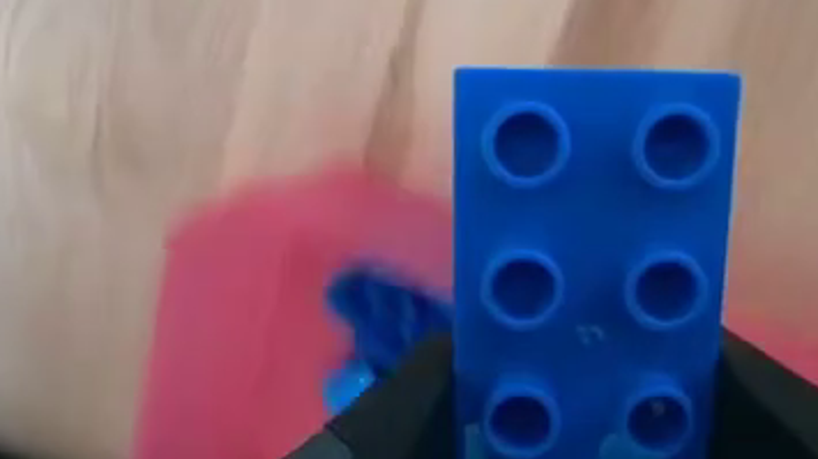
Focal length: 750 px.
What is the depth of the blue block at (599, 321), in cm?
8.8
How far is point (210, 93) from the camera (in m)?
0.244
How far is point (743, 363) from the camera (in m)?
0.086
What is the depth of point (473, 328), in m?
0.088
